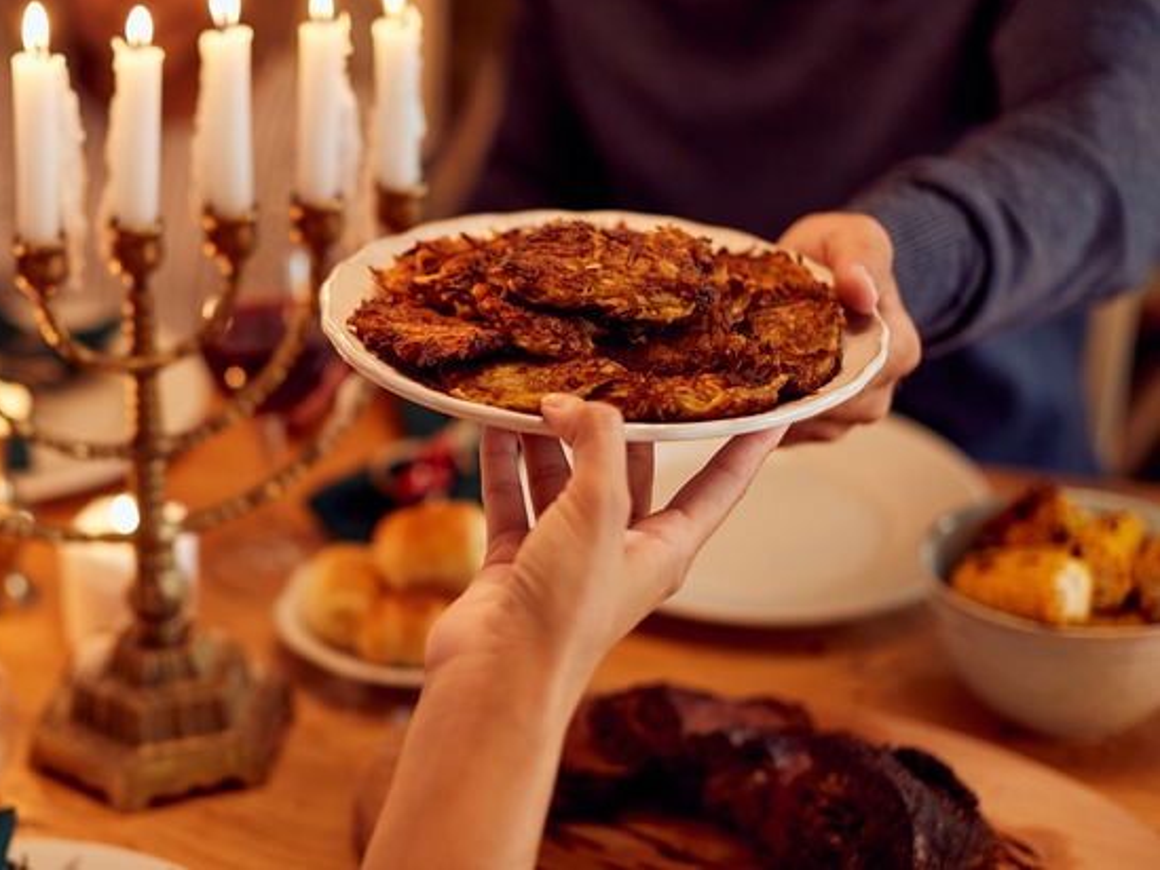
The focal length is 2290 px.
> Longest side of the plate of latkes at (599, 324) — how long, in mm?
240
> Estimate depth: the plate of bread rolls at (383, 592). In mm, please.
1240
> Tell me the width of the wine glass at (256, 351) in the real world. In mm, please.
69
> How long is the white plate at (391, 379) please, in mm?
242
